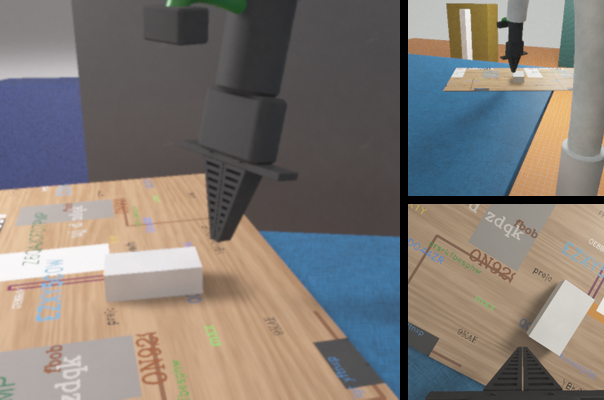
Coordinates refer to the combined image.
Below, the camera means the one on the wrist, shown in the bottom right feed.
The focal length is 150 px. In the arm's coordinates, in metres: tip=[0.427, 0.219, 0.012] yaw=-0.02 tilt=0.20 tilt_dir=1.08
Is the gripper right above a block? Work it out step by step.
Block: at (560, 317)
Going straight down, the gripper lands at: (519, 342)
Gap right in the image ≈ 0.049 m
Gap up in the image ≈ 0.037 m
Image right, in the arm's axes = (cos(yaw), sin(yaw)) = (cos(-0.02), sin(-0.02)) = (1.000, -0.020)
Image up, in the arm's axes = (-sin(yaw), cos(yaw)) = (0.020, 1.000)
Move = gap right × image right + gap up × image up = 0.049 × (1.000, -0.020) + 0.037 × (0.020, 1.000) = (0.050, 0.036) m
Target = tip + move = (0.427, 0.219) + (0.050, 0.036) = (0.477, 0.255) m
Length of the move = √(0.050² + 0.036²) = 0.062 m
Lined up (within 0.02 m)? 0.062 ≥ 0.02, so no
